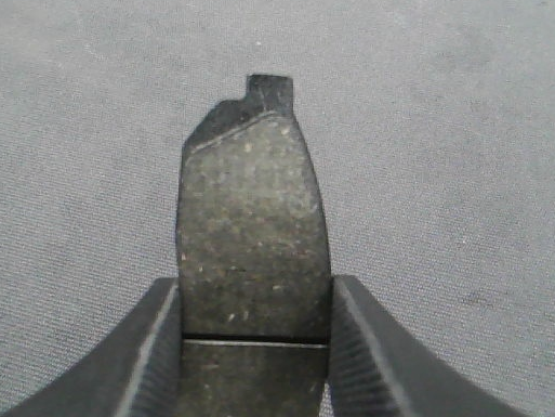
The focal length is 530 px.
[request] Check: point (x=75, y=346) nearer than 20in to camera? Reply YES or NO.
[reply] YES
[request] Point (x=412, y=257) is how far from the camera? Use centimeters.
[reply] About 34.7cm
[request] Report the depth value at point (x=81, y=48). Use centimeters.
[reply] About 44.5cm
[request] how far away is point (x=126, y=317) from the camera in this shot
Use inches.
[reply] About 3.7in
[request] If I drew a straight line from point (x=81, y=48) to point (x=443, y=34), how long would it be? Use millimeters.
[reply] About 310mm
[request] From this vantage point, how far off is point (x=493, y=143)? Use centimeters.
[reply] About 39.9cm
